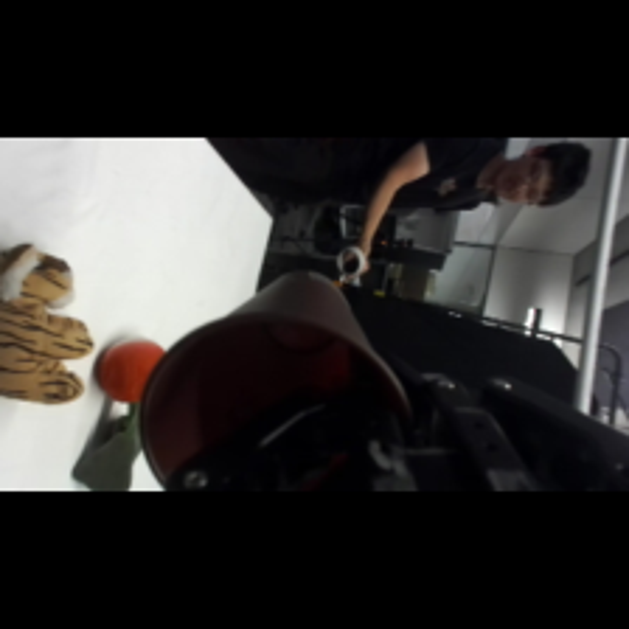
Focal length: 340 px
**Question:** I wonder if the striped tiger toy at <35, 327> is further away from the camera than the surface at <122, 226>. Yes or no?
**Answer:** no

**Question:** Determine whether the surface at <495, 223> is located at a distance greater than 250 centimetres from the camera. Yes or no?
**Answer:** yes

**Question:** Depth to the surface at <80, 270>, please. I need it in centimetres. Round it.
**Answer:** 36 centimetres

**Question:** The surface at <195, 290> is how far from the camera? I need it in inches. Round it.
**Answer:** 22 inches

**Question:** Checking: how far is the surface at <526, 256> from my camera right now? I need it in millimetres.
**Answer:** 3831 millimetres

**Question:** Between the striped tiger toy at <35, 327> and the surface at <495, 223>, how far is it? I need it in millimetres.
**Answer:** 4242 millimetres

